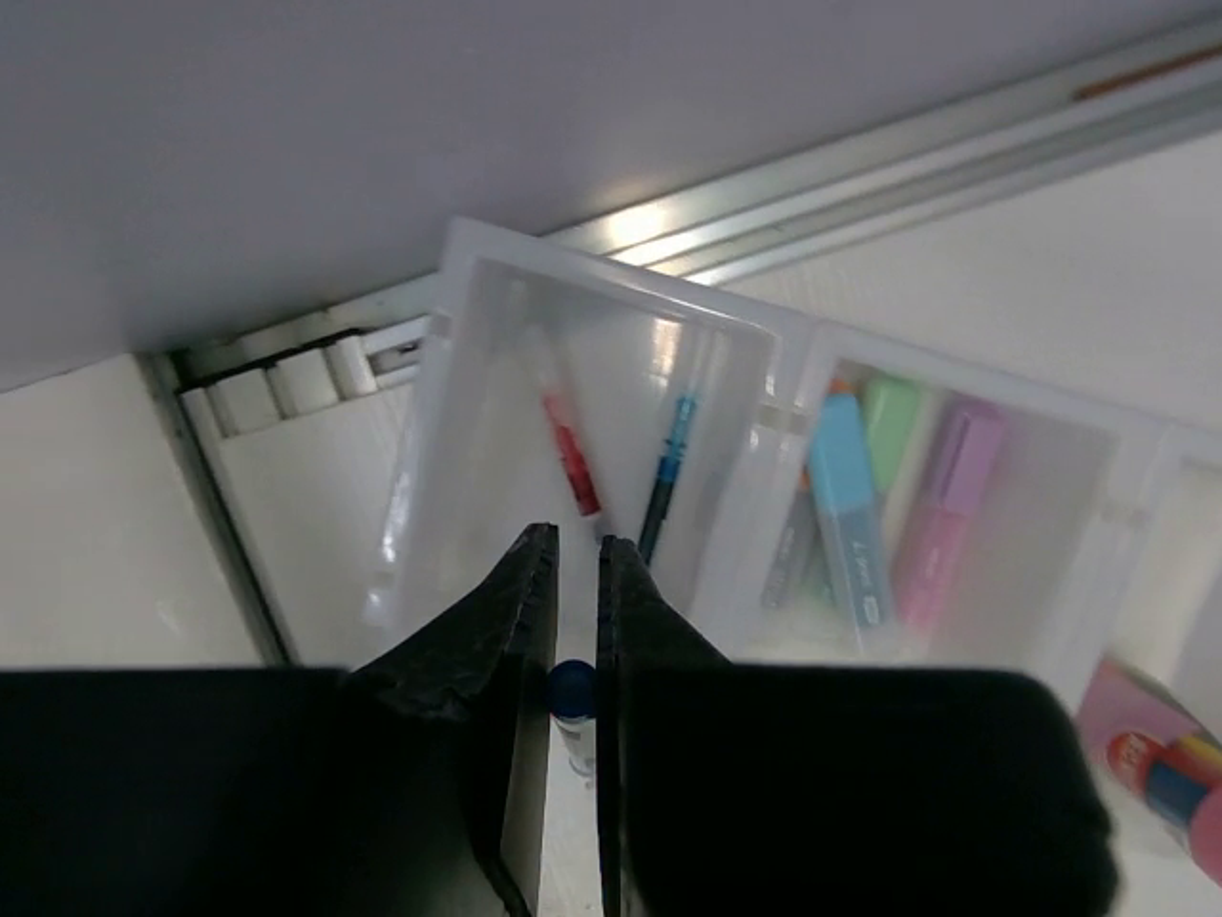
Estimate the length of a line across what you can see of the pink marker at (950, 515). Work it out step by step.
Actual size ~ 2.0 cm
Endpoints: (919, 504), (968, 521)
Size in the image = sqrt((968 - 919)**2 + (521 - 504)**2) = 52 px
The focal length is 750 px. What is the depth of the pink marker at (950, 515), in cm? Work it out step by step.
Depth = focal length * actual size / size in the image = 750 * 2.0 / 52 = 28.8 cm
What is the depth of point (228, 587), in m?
0.332
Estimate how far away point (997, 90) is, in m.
0.313
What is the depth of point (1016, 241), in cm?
31.0
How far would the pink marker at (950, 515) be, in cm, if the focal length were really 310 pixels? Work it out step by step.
Depth = focal length * actual size / size in the image = 310 * 2.0 / 52 = 11.9 cm
